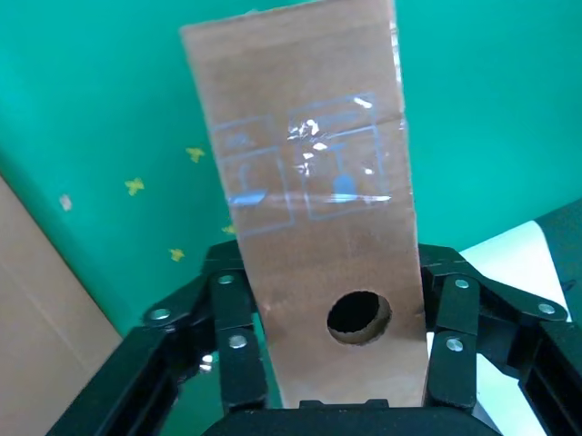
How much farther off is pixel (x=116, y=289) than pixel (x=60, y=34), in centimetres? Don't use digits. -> Nine centimetres.
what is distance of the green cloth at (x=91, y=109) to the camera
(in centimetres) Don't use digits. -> Thirty-one centimetres.
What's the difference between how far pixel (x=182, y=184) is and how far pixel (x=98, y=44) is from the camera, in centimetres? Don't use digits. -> Five centimetres.
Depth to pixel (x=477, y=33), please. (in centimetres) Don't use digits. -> Thirty-three centimetres.
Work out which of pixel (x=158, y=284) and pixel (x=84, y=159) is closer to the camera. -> Pixel (x=84, y=159).
